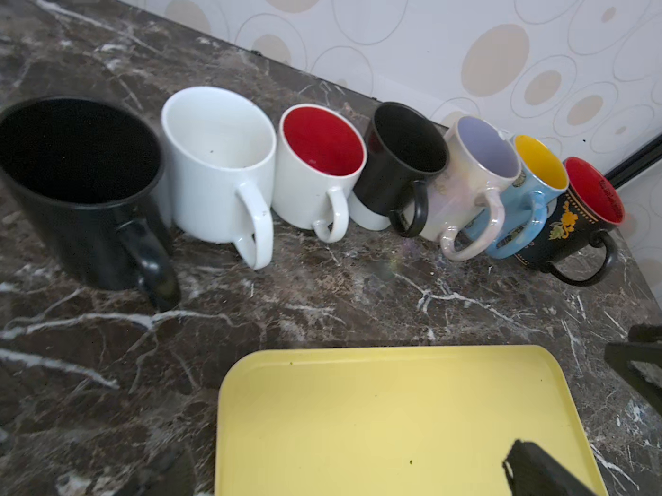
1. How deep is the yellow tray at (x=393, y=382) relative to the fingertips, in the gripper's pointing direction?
168 millimetres from the fingertips.
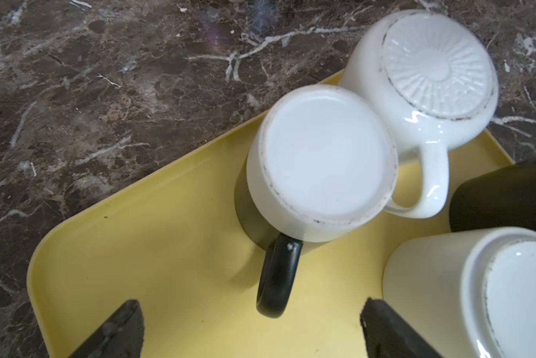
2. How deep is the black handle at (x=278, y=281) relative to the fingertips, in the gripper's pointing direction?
42 millimetres from the fingertips.
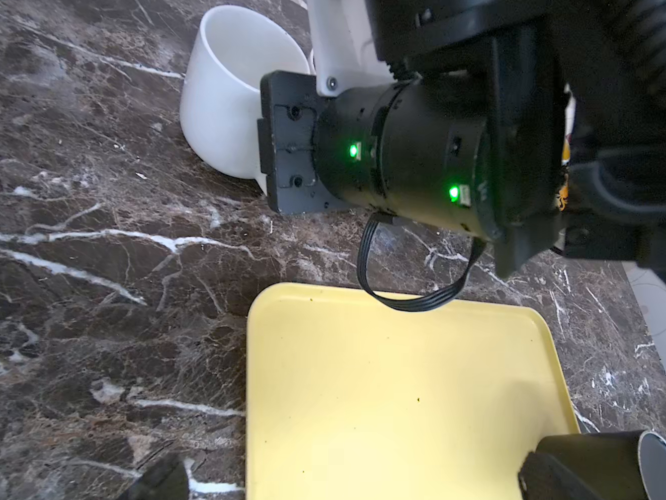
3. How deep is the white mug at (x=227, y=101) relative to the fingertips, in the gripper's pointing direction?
209 millimetres from the fingertips.
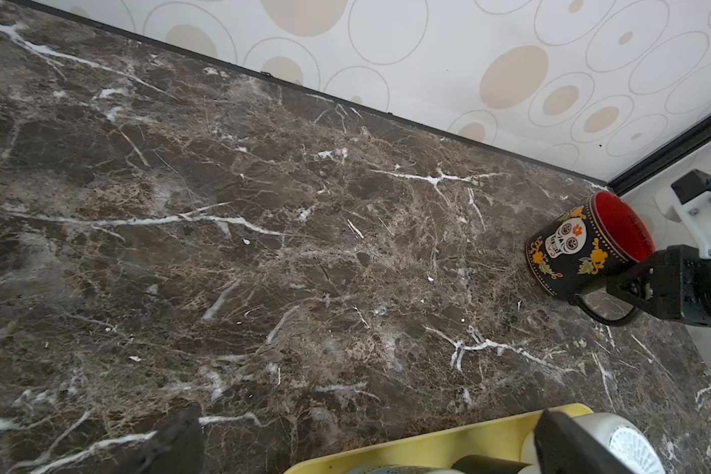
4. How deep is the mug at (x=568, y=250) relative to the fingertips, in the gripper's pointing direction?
318 millimetres from the fingertips.
